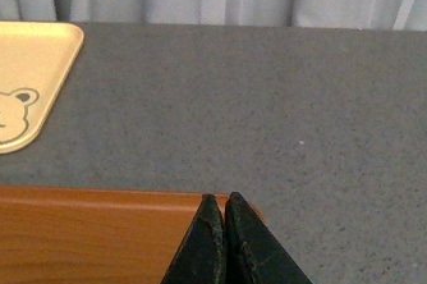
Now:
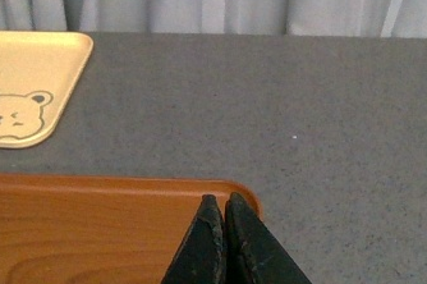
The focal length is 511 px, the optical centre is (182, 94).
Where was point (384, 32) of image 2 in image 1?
[397, 25]
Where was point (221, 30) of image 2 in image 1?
[222, 20]
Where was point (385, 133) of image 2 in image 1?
[400, 139]
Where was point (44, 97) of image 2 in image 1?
[29, 96]
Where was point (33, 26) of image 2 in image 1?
[20, 15]
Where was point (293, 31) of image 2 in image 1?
[299, 22]
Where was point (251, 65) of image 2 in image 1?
[254, 61]
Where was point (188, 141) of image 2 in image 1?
[186, 147]
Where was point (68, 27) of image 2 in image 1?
[57, 16]
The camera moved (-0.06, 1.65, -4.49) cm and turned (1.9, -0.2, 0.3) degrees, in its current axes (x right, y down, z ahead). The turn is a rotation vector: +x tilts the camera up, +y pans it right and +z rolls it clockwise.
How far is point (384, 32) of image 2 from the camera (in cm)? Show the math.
Match in image 1: (397, 25)
Lens distortion: small
Corrected for the turn = (397, 25) rotated by (-1.9, 0.2, -0.3) degrees = (398, 41)
Disparity in x = 398 − 384 = 14 px
Pixels from centre = 398 − 182 = 216 px
Depth = (focal length × move right − pixels from centre × move ahead) / disparity = (511 × (-0.06) − 216 × (-4.49)) / 14 = (-30.66 − (-969.84)) / 14 = 939.18 / 14 = 67.1 cm
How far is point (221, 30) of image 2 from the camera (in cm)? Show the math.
Match in image 1: (222, 20)
Lens distortion: small
Corrected for the turn = (222, 20) rotated by (-1.9, 0.2, -0.3) degrees = (223, 37)
Disparity in y = 37 − 30 = 7 px, too small to triangulate
Estimated depth ≈ 68.6 cm
